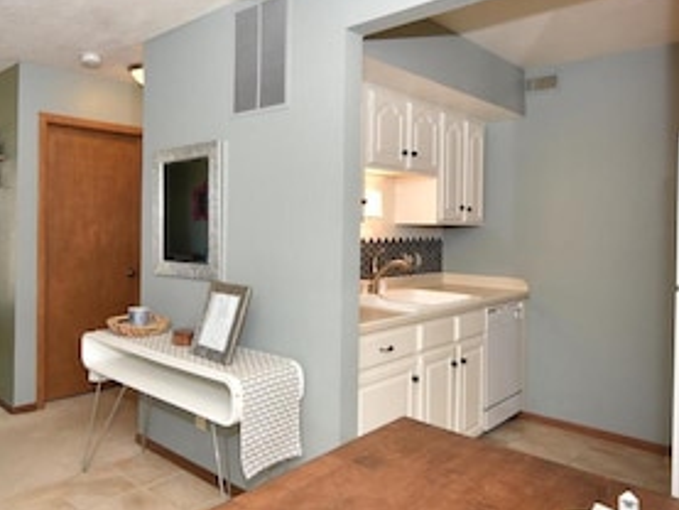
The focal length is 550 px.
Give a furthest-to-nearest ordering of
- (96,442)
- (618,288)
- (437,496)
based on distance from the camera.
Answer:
(618,288)
(96,442)
(437,496)

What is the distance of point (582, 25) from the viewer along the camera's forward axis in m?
3.27

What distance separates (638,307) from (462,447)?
2.81 metres

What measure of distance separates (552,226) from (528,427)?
52.3 inches

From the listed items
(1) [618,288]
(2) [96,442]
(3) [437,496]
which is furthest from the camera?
(1) [618,288]

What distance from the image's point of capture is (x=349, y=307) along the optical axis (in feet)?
7.62

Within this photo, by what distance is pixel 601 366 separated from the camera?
12.8ft

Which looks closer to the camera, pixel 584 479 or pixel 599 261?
pixel 584 479

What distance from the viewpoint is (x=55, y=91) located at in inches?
139

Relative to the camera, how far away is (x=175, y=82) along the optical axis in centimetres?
288

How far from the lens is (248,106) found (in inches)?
99.9

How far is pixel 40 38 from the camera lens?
9.46ft

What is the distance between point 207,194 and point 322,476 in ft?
6.13

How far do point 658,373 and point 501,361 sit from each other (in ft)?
2.74

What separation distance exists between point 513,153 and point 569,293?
3.32 feet

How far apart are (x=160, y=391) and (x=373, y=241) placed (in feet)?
5.99

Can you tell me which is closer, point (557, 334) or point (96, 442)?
point (96, 442)

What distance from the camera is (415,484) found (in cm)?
117

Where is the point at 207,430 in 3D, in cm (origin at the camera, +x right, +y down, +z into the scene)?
(-71, 88, 280)

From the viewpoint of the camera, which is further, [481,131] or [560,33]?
[481,131]

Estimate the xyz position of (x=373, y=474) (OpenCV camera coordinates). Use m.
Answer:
(0.05, 0.44, 1.20)

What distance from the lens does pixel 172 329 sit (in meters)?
2.86

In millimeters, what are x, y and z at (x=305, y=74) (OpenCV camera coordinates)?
(-180, -788, 2354)
